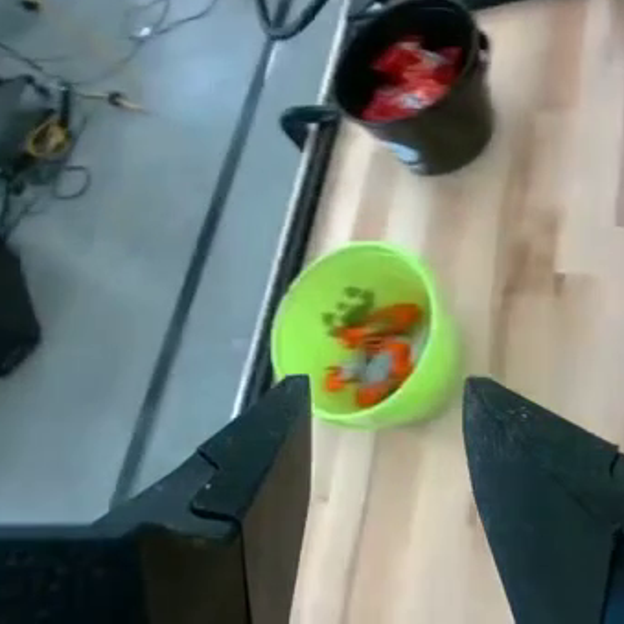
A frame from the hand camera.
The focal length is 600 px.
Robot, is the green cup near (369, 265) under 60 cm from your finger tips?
Yep
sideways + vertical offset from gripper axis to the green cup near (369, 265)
Right 1.8 cm and down 9.5 cm
